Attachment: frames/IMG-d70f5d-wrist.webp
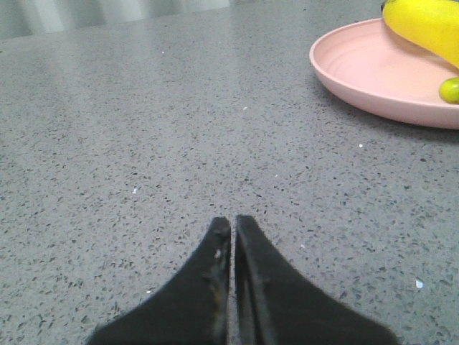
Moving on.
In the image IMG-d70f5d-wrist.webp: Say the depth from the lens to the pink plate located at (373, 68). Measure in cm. 31.9 cm
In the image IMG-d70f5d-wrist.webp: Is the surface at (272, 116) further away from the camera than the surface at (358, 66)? No
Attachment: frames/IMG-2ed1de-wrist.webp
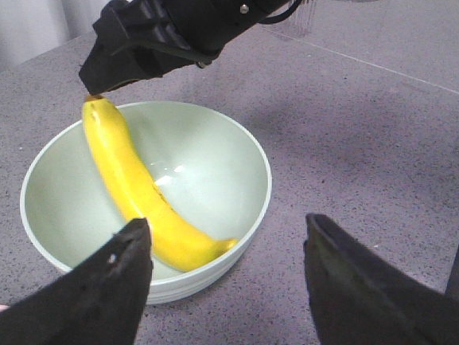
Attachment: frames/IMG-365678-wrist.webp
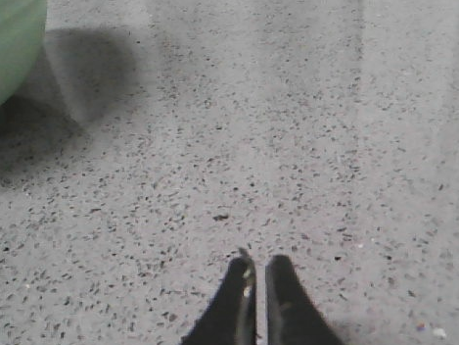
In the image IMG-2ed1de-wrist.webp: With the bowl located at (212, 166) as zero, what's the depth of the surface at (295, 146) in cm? 9.7 cm
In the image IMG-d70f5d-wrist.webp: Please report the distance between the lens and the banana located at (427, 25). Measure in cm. 29.5 cm
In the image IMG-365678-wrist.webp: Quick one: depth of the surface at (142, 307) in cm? 16.4 cm
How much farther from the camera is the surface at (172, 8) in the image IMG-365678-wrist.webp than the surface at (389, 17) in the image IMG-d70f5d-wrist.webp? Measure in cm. 5.9 cm
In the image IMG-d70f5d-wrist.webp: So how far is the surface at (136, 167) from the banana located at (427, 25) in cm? 26.0 cm
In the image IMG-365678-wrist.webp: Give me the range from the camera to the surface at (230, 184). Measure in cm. 20.9 cm
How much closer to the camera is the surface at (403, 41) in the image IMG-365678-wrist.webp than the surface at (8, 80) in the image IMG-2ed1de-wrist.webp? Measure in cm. 25.3 cm
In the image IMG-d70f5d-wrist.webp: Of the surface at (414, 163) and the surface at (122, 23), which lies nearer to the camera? The surface at (414, 163)
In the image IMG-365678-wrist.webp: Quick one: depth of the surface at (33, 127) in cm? 26.7 cm
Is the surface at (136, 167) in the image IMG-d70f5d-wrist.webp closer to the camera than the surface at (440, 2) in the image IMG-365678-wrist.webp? Yes
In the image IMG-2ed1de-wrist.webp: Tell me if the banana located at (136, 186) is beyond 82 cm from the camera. No
